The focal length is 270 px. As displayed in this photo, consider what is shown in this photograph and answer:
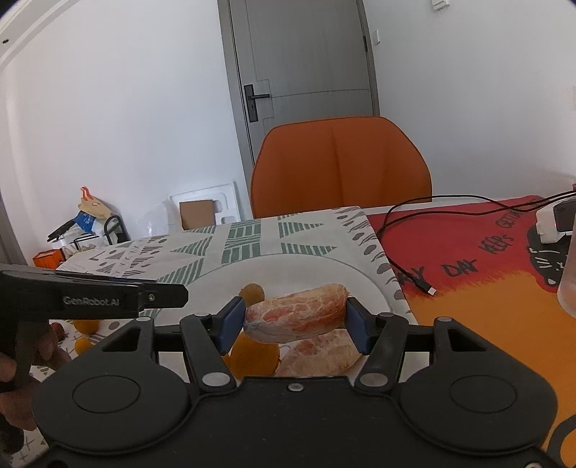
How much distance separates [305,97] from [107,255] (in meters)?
1.394

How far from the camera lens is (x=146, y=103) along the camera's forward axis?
139.0 cm

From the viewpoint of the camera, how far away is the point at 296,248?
37.2 cm

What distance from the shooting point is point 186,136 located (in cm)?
151.3

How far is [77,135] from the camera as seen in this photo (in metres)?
1.398

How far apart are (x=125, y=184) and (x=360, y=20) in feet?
6.295

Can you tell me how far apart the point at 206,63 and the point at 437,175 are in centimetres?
142.6

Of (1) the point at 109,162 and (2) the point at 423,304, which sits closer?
(2) the point at 423,304

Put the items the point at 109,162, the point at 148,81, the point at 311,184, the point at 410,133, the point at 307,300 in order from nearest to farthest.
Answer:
the point at 307,300
the point at 311,184
the point at 410,133
the point at 148,81
the point at 109,162

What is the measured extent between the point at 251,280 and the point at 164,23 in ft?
6.072

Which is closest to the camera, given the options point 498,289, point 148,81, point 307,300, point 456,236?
point 307,300

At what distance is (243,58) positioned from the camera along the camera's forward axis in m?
1.322

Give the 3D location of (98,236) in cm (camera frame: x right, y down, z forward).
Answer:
(-135.5, -1.0, 148.9)

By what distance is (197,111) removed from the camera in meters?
1.451

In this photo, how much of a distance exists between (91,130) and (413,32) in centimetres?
206.5

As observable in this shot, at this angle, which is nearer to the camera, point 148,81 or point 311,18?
point 311,18

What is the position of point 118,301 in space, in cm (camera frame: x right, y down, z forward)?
(-9.9, 3.5, 12.3)

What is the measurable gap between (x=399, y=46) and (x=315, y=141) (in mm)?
856

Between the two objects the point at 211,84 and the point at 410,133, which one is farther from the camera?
the point at 211,84

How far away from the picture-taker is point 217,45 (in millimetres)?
1273

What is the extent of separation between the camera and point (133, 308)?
0.438 feet

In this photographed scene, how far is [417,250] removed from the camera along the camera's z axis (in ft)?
1.115

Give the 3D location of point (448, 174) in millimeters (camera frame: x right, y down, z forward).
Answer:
(604, -252, 923)
